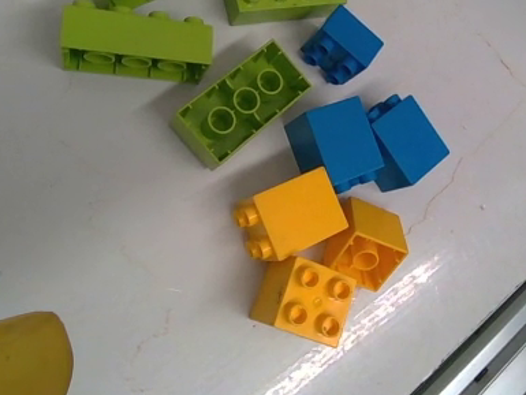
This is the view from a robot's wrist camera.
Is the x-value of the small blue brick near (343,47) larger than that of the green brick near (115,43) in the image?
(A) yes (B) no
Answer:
A
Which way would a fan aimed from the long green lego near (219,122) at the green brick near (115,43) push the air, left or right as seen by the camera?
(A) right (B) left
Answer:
B
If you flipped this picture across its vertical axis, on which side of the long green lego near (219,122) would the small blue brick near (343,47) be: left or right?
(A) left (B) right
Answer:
A
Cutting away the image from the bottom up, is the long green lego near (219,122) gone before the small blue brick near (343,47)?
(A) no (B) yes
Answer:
B
